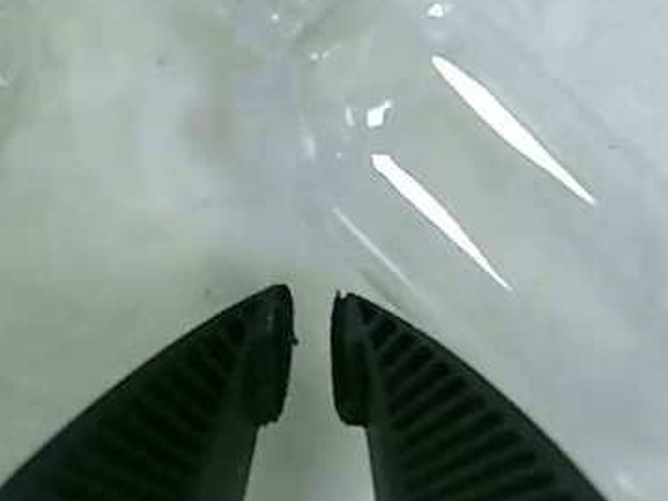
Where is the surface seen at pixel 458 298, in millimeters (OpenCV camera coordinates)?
(24, 9, 162)

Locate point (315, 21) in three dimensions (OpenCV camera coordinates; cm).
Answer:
(-0.4, -4.5, 16.3)

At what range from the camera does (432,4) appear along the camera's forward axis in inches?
6.35

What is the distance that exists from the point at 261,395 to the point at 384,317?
0.072 feet

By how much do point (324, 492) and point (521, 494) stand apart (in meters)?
0.08

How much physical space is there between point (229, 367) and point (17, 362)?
0.07m

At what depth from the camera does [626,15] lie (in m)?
0.16

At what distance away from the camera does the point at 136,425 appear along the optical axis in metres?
0.10

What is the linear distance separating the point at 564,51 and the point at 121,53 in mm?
87

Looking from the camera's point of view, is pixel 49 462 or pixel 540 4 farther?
pixel 540 4

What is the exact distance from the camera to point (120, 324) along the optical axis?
164mm

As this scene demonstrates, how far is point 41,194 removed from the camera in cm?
16.6

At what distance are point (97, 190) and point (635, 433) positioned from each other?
11.3cm

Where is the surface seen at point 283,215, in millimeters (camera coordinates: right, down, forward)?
(-10, -7, 164)

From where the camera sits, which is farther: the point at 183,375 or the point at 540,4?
the point at 540,4

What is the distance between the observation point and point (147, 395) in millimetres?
111

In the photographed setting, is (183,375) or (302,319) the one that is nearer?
(183,375)

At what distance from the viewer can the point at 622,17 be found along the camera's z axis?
15.9 centimetres

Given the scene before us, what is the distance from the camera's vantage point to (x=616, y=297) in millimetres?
159

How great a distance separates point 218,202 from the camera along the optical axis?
0.17 m

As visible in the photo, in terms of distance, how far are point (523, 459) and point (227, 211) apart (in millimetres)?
86
